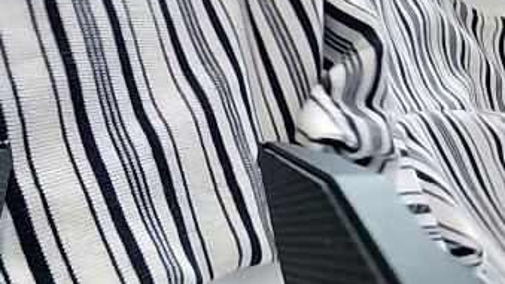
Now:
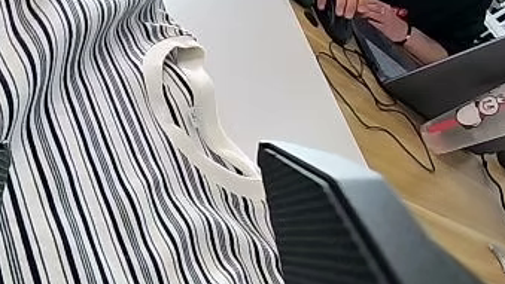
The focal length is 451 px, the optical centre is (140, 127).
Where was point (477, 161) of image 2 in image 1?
out of view
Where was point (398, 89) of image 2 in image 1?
out of view
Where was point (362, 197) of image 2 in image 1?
on the gripper
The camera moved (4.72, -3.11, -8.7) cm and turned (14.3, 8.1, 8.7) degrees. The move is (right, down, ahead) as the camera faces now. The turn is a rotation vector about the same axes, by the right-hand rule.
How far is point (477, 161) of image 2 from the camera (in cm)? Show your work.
Same point in image 1: out of view, so can't triangulate
Depth by eye ≈ 79.9 cm
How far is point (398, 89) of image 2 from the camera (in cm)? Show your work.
Same point in image 1: out of view, so can't triangulate
Depth by eye ≈ 74.0 cm
